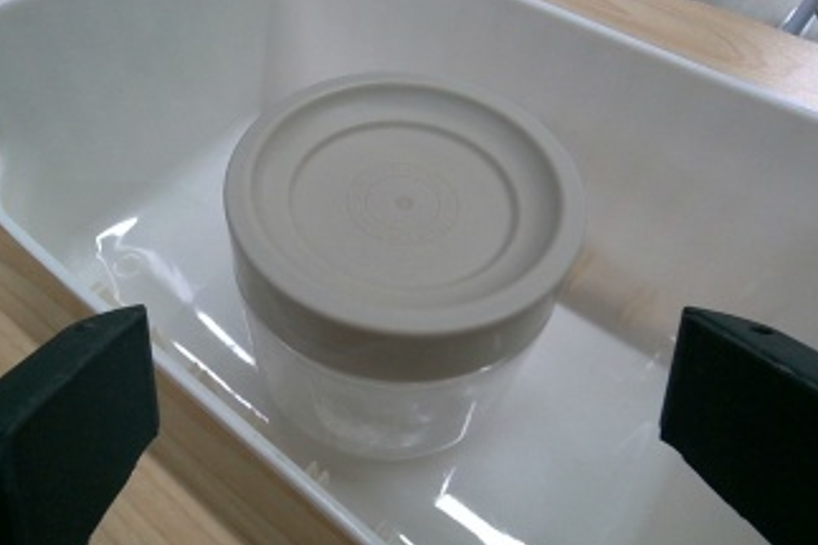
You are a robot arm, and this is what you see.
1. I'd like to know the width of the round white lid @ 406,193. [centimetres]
7.2 centimetres or so.
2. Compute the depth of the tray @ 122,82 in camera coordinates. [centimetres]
I'd estimate 19.5 centimetres.
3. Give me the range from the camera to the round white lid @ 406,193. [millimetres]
126 millimetres.
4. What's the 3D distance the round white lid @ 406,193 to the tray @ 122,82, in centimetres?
Roughly 12.8 centimetres.
